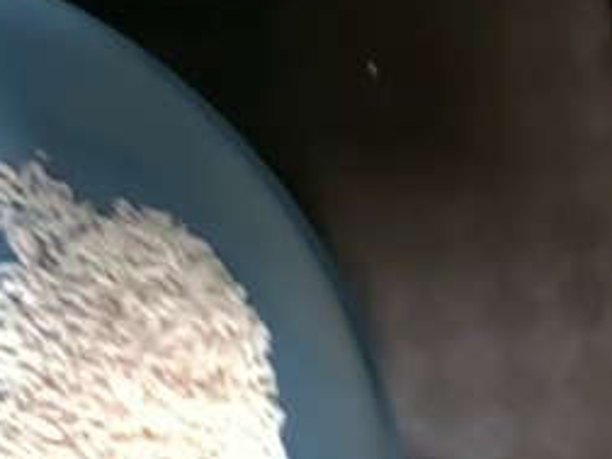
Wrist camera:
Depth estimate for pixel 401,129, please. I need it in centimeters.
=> 17.7 centimeters
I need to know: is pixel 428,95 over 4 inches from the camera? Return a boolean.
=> True
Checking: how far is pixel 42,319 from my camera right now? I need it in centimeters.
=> 16.4 centimeters
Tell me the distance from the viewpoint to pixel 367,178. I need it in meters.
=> 0.176 meters
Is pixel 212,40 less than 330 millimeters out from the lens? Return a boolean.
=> True
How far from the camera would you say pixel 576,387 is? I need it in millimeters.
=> 180 millimeters
